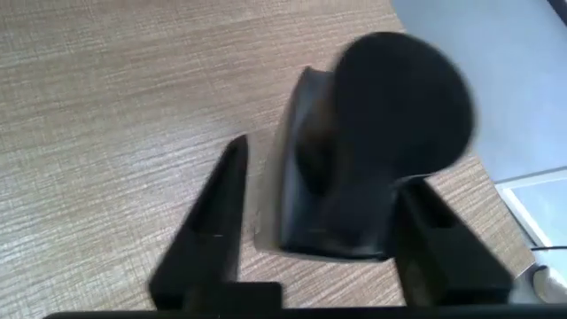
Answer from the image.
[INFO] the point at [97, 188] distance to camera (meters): 0.155
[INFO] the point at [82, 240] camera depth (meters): 0.147
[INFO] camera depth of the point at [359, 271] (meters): 0.183
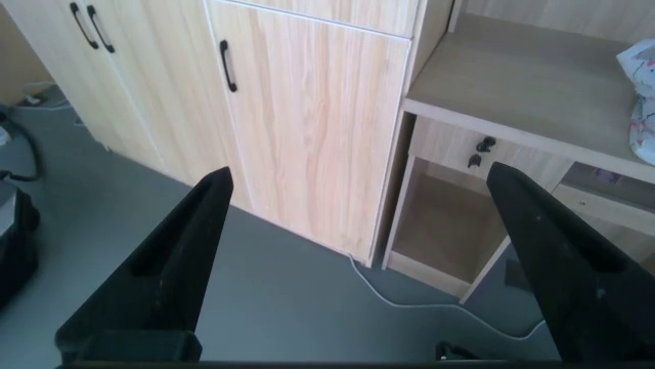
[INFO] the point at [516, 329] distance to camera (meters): 0.934
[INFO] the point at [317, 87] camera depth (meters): 0.653
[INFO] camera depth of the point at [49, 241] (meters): 1.061
